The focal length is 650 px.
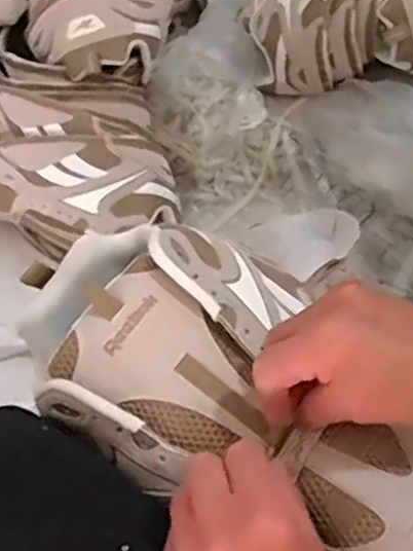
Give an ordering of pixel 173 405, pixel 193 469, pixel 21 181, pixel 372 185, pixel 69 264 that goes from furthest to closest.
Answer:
1. pixel 372 185
2. pixel 21 181
3. pixel 69 264
4. pixel 173 405
5. pixel 193 469

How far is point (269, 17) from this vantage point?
75.6cm

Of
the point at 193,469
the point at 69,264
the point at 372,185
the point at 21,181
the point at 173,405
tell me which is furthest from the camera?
the point at 372,185

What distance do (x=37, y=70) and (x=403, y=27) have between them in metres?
0.413

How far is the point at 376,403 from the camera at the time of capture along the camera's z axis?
0.285 m

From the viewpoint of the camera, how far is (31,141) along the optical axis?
0.674 metres

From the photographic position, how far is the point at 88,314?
34.9 centimetres

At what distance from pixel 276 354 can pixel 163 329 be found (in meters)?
0.069

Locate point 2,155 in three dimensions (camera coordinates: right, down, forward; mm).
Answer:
(-206, -122, 678)

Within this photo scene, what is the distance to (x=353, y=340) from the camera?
0.286m

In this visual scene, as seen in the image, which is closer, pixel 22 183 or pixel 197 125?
pixel 22 183

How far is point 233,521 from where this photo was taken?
26.4 cm

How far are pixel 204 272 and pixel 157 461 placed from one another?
10.1 centimetres

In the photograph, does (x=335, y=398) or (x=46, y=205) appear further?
(x=46, y=205)

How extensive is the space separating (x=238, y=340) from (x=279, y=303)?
54 millimetres

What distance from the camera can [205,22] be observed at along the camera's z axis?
2.702ft

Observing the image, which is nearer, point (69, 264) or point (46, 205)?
point (69, 264)

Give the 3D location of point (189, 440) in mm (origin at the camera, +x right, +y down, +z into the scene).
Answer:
(-8, 82, 332)

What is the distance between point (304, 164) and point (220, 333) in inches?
19.81

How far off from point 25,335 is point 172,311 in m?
0.102

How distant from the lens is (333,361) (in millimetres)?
287

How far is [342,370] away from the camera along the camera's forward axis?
28.6 cm

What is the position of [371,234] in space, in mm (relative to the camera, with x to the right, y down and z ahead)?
(197, -48, 768)
